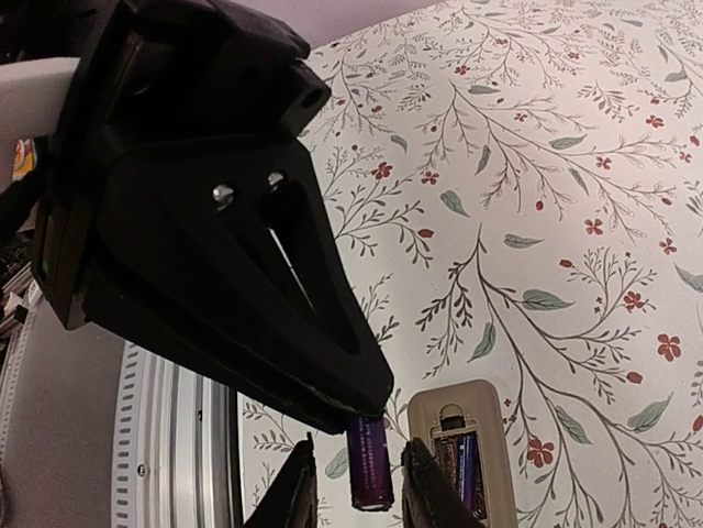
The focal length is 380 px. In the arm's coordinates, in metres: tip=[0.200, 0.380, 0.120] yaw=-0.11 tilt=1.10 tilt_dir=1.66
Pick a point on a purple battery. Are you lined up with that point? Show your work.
Purple battery: at (369, 466)
Spot straight below the gripper: (433, 470)
Gap right in the image ≈ 0.007 m (measured in the arm's xy plane; from this camera angle, the point appears left of the landing spot)
Gap up in the image ≈ -0.004 m
Image right, in the arm's axes = (cos(yaw), sin(yaw)) = (cos(-0.11), sin(-0.11)) = (0.994, -0.110)
Image up, in the arm's axes = (-sin(yaw), cos(yaw)) = (0.110, 0.994)
Move = gap right × image right + gap up × image up = 0.007 × (0.994, -0.110) + (-0.004) × (0.110, 0.994) = (0.007, -0.005) m
Target = tip + move = (0.200, 0.380) + (0.007, -0.005) = (0.207, 0.375) m
Distance to move = √(0.007² + (-0.005)²) = 0.009 m
Lined up (within 0.02 m)? 0.009 < 0.02, so yes
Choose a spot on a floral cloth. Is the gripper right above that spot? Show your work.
Floral cloth: at (506, 147)
Spot straight below the gripper: (433, 470)
Gap right in the image ≈ 0.092 m
Gap up in the image ≈ 0.222 m
Image right, in the arm's axes = (cos(yaw), sin(yaw)) = (cos(-0.11), sin(-0.11)) = (0.994, -0.110)
Image up, in the arm's axes = (-sin(yaw), cos(yaw)) = (0.110, 0.994)
Move = gap right × image right + gap up × image up = 0.092 × (0.994, -0.110) + 0.222 × (0.110, 0.994) = (0.116, 0.211) m
Target = tip + move = (0.200, 0.380) + (0.116, 0.211) = (0.316, 0.591) m
Distance to move = √(0.116² + 0.211²) = 0.241 m
Lined up (within 0.02 m)? 0.241 ≥ 0.02, so no
